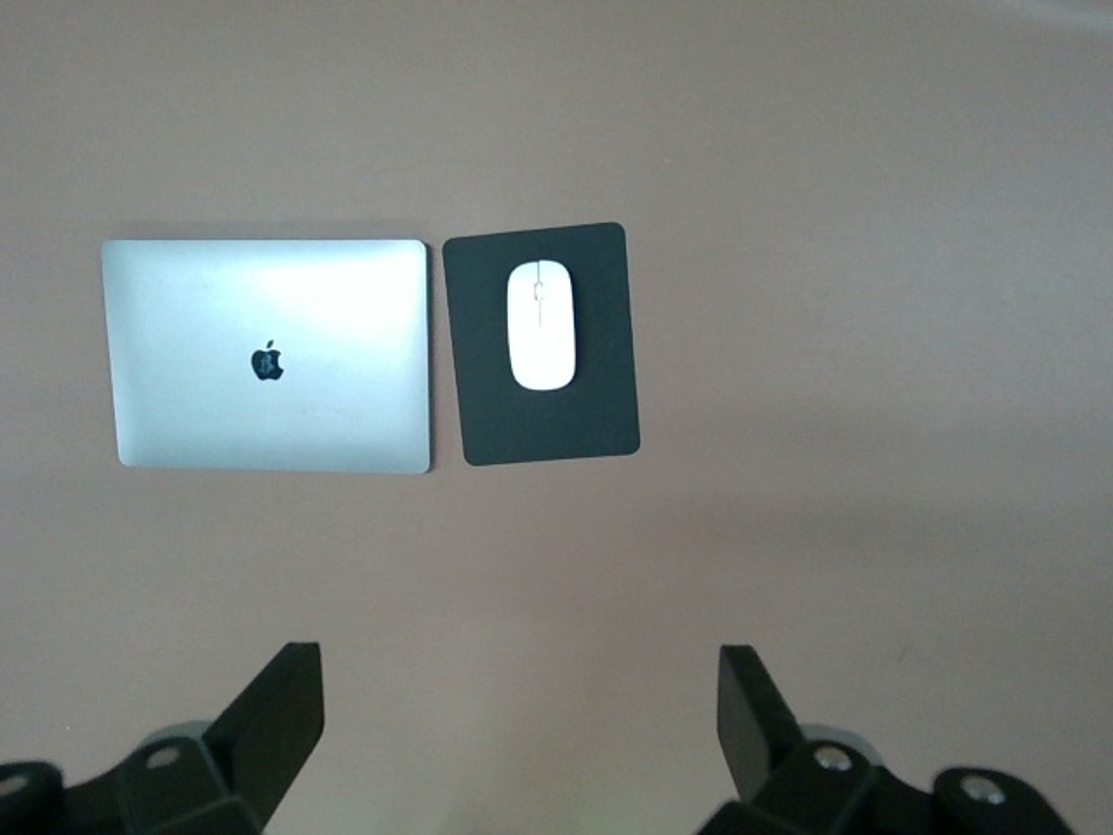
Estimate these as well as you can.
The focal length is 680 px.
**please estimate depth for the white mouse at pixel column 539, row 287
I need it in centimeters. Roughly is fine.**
59 centimeters

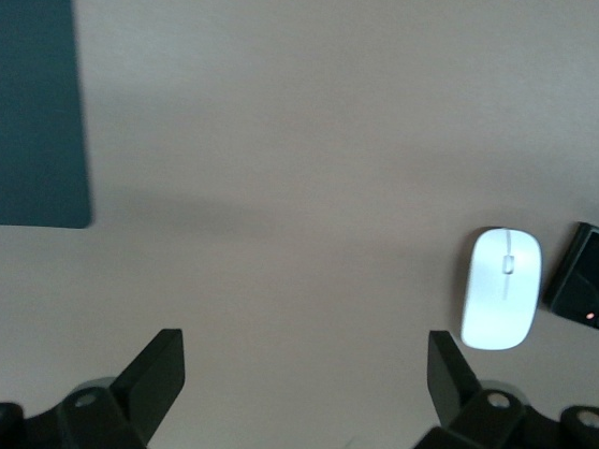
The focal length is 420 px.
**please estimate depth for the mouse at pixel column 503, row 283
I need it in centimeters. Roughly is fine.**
34 centimeters

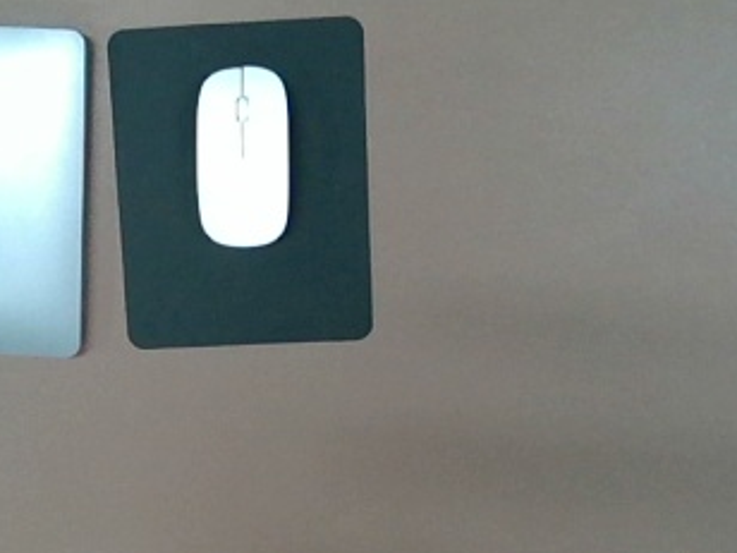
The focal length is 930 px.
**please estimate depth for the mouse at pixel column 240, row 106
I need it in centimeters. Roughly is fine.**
58 centimeters

